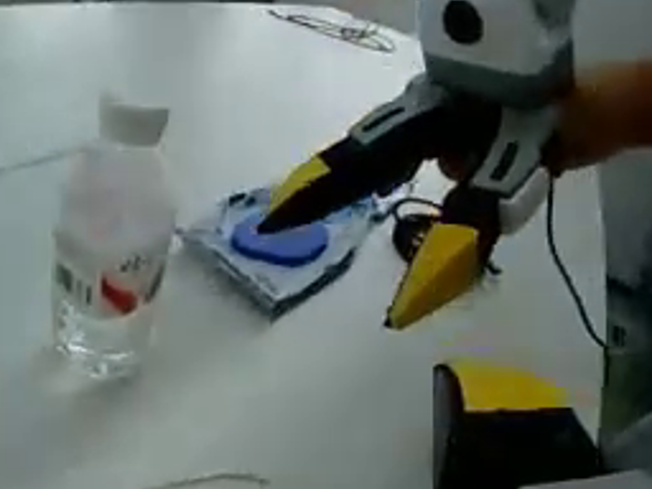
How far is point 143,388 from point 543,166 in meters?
0.253

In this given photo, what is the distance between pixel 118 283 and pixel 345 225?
1.028 feet

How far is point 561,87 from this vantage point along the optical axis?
264mm

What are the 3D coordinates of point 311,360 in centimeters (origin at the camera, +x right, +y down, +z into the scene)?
(-0.8, 8.3, 38.1)

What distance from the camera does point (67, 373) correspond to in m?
0.292

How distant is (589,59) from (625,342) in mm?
1217

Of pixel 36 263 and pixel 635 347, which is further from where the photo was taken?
pixel 635 347

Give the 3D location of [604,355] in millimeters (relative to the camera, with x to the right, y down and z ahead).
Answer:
(294, 126, 499)

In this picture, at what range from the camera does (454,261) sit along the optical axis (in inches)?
8.25

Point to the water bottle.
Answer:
[110, 268]

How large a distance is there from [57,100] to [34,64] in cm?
13.4

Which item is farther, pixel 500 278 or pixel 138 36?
pixel 138 36

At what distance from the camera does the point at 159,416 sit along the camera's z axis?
0.295 meters

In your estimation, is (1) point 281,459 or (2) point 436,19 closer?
(2) point 436,19

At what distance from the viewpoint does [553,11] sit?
0.757 feet

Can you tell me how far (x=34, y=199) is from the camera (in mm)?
414

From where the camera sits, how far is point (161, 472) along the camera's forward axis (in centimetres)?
26.4

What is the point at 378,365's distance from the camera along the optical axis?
0.397 meters
